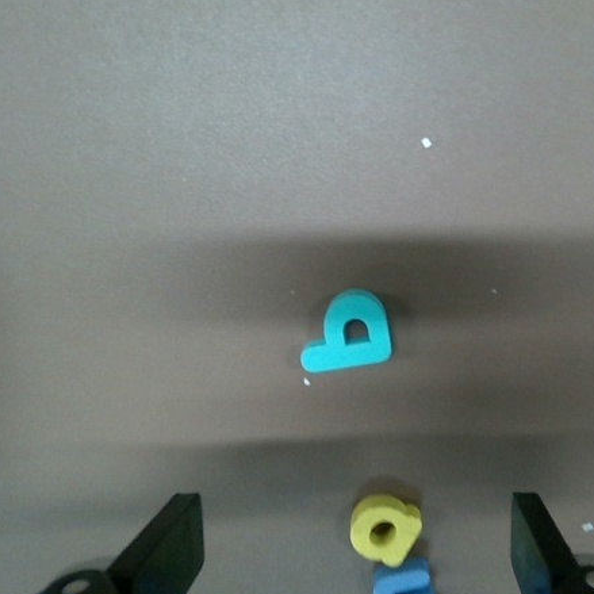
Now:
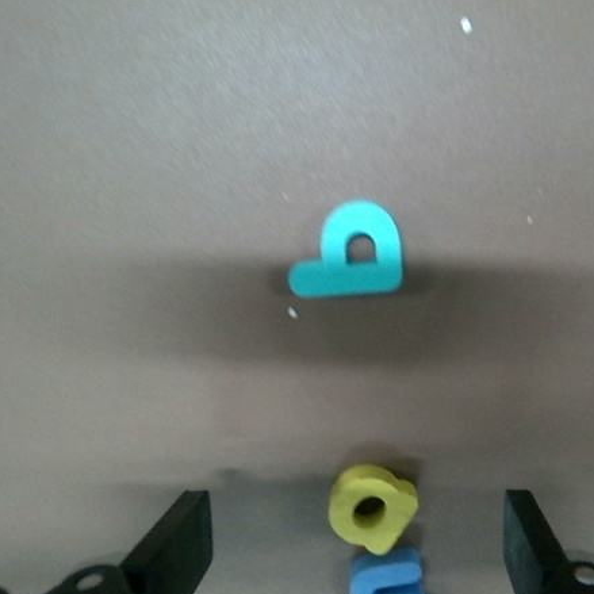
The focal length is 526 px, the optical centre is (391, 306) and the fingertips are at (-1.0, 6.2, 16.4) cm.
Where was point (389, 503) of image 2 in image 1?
[398, 525]
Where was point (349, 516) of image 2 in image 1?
[366, 537]
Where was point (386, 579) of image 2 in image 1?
[401, 585]
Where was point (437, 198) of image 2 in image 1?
[416, 282]
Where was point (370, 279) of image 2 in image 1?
[365, 354]
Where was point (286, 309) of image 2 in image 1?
[301, 379]
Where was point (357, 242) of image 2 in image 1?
[353, 326]
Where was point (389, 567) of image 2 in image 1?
[403, 575]
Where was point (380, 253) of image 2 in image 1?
[372, 334]
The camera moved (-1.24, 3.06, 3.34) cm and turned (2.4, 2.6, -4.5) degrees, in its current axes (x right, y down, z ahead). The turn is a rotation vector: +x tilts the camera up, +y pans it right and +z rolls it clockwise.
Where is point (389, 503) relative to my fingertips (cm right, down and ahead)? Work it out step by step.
Same point in image 1: (398, 525)
Lens distortion: small
Corrected for the turn = (398, 525) rotated by (-2.4, -2.6, 4.5) degrees = (356, 551)
Disparity in y = 551 - 503 = 48 px
Pixels from centre = 551 - 306 = 245 px
Depth = (focal length * move down - pixels from centre * move ahead) / disparity = (526 * 3.06 - 245 * 3.34) / 48 = (1609.56 - 818.3) / 48 = 791.26 / 48 = 16.5 cm
Right of the camera = (x - centre x) * depth / focal length = (389 - 391) * 16.5 / 526 = -0.1 cm
Down from the camera = (y - centre y) * depth / focal length = (503 - 306) * 16.5 / 526 = 6.2 cm
Offset = (right, down, depth) - fingertips = (-0.1, 6.2, 16.5) - (-1.0, 6.2, 16.4) = (0.9, 0.0, 0.1) cm
Would the fingertips close on that exact spot? yes
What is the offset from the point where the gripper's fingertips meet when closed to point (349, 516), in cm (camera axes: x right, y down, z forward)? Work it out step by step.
Same point in image 1: (366, 537)
Lens distortion: small
Corrected for the turn = (366, 537) rotated by (-2.4, -2.6, 4.5) degrees = (322, 561)
Disparity in y = 561 - 516 = 45 px
Pixels from centre = 561 - 306 = 255 px
Depth = (focal length * move down - pixels from centre * move ahead) / disparity = (526 * 3.06 - 255 * 3.34) / 45 = (1609.56 - 851.7) / 45 = 757.86 / 45 = 16.8 cm
Right of the camera = (x - centre x) * depth / focal length = (349 - 391) * 16.8 / 526 = -1.3 cm
Down from the camera = (y - centre y) * depth / focal length = (516 - 306) * 16.8 / 526 = 6.7 cm
Offset = (right, down, depth) - fingertips = (-1.3, 6.7, 16.8) - (-1.0, 6.2, 16.4) = (-0.3, 0.5, 0.4) cm
Would the fingertips close on that exact spot? yes
